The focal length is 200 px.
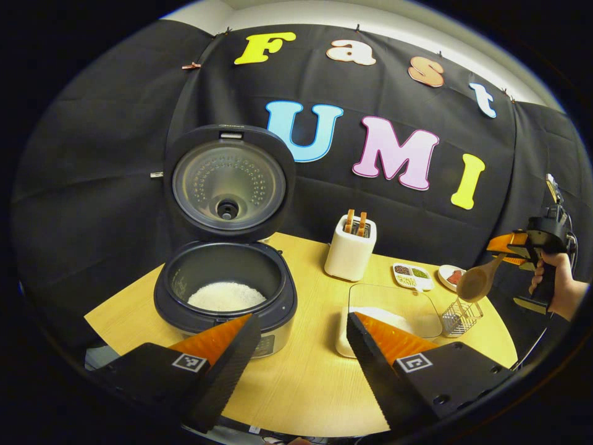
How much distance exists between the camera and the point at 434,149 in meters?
0.632

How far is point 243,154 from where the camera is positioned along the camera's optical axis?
282mm

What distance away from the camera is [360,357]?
9.2 cm

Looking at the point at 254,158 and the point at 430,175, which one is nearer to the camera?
the point at 254,158

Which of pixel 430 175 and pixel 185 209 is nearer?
pixel 185 209

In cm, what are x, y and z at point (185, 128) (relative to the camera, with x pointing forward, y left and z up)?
(76.1, 55.8, 53.2)

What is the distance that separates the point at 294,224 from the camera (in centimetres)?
82.3

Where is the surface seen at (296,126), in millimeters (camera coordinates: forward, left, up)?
(716, 5, 443)

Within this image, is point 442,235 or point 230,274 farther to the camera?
point 442,235

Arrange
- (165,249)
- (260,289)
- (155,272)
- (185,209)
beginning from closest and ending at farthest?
(185,209), (260,289), (155,272), (165,249)

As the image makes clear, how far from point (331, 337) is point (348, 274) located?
0.237m

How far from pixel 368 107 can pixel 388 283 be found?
0.765 metres

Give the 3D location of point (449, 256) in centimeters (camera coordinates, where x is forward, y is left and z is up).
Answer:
(73.8, -74.4, -18.3)

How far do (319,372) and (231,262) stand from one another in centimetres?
30.3

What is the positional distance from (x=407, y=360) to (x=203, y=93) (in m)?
1.161

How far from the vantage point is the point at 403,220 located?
74.2 centimetres

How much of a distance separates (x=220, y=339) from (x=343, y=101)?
88.6 centimetres

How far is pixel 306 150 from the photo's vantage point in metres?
0.737

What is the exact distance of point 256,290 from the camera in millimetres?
395

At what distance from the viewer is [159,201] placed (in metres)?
0.801

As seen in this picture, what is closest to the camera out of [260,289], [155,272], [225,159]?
[225,159]

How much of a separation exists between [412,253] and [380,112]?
0.712 meters

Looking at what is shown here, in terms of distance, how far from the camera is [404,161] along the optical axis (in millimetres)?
680
